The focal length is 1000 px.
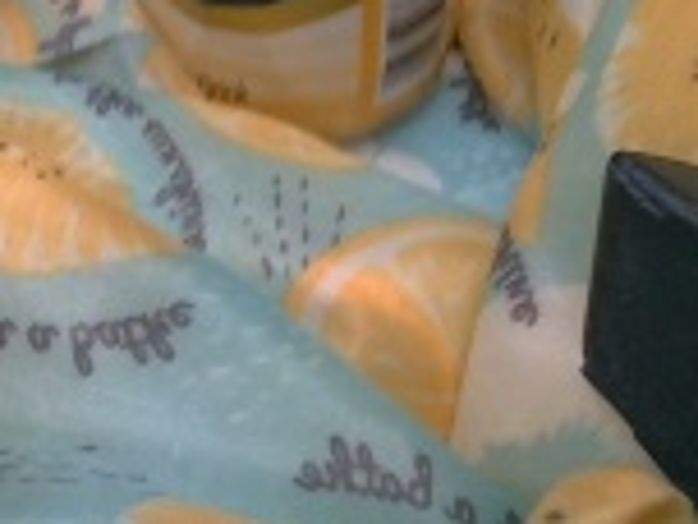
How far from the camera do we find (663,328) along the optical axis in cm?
8.6

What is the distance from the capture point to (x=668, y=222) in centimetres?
8.4

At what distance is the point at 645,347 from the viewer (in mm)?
88

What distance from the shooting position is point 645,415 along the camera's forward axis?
0.089 metres

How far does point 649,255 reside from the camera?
86 millimetres
